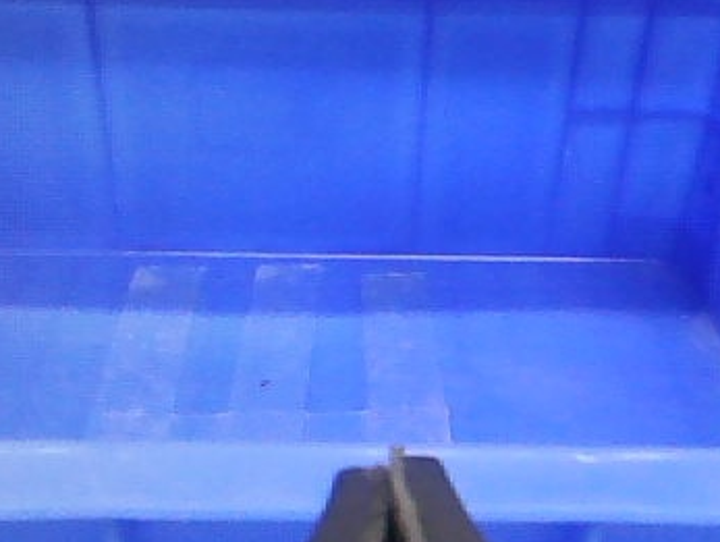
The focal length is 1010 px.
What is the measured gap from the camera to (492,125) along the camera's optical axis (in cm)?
43.5

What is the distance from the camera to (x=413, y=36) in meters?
0.41

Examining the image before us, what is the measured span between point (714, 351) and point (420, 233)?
13.7cm

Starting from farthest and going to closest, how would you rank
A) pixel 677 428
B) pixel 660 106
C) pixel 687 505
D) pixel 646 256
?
pixel 646 256, pixel 660 106, pixel 677 428, pixel 687 505

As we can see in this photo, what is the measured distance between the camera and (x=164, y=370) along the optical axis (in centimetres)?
40.2

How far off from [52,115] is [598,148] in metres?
0.23

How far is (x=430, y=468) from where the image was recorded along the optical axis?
11.0 cm

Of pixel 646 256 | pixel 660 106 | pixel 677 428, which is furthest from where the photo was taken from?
pixel 646 256

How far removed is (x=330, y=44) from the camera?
41.4cm

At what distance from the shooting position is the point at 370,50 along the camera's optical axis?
0.42 m

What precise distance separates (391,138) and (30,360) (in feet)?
0.57

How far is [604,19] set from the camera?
1.349 feet

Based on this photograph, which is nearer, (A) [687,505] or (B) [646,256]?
(A) [687,505]

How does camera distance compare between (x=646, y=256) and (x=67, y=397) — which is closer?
(x=67, y=397)

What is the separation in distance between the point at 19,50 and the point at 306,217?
0.448 ft

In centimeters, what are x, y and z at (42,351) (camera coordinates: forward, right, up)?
(41.0, -12.6, -3.2)

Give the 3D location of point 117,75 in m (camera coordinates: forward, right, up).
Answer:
(0.422, -0.100, 0.080)

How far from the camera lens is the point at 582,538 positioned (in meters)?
0.16

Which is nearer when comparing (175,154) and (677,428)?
(677,428)

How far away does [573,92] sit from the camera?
0.43m

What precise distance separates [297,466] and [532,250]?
1.091 feet

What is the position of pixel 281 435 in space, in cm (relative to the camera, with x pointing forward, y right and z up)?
(37.2, -2.9, -6.0)

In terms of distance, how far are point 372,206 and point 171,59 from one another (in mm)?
107
